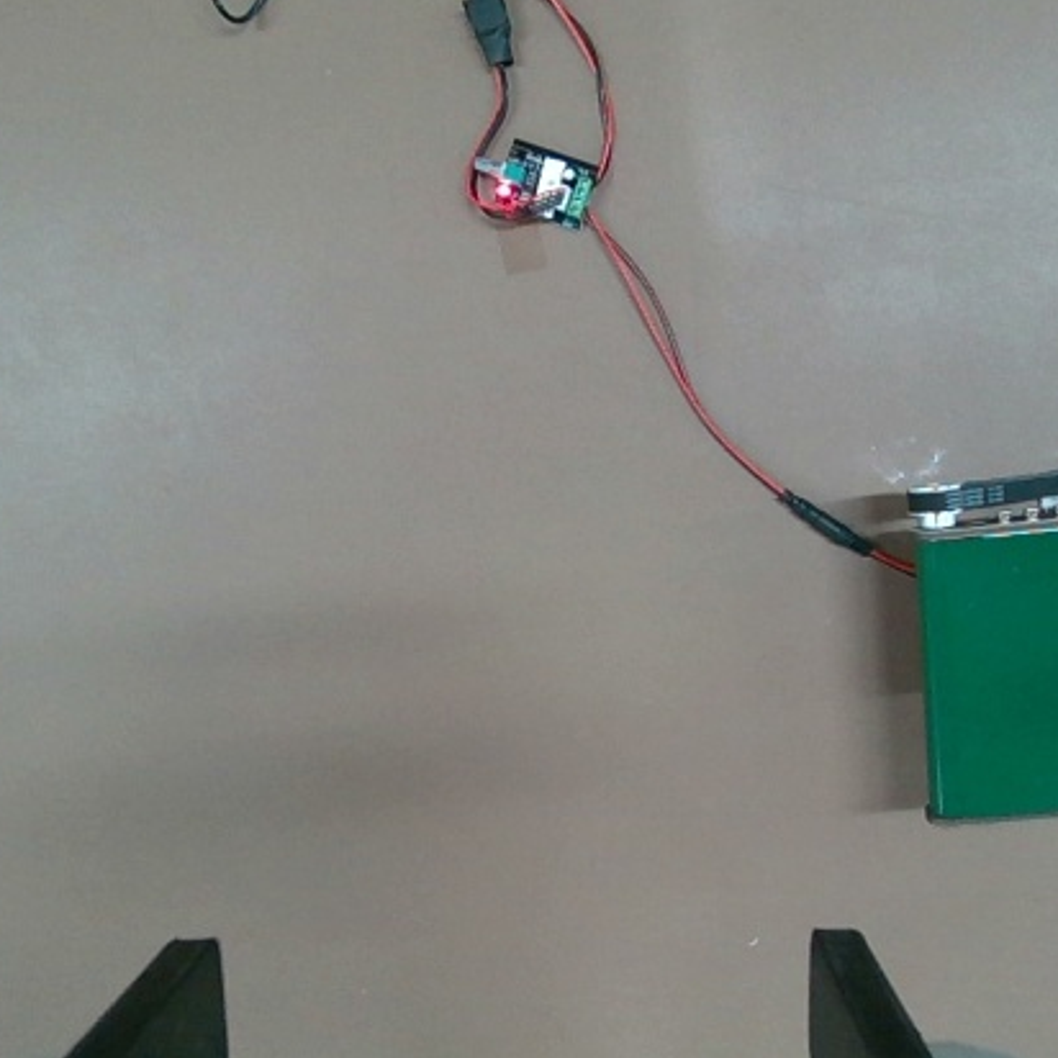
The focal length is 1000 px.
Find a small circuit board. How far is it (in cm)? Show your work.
Pixel: (540, 178)
Opposite edges: (498, 167), (588, 199)
Size in pixels = √((588 − 498)² + (199 − 167)²) = 96 px
Real size ≈ 5.1 cm
Depth = focal length × real size ÷ size in pixels = 1000 × 5.1 ÷ 96 = 53.1 cm
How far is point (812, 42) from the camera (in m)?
0.524
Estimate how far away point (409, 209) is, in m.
0.551
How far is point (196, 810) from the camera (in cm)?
62.1
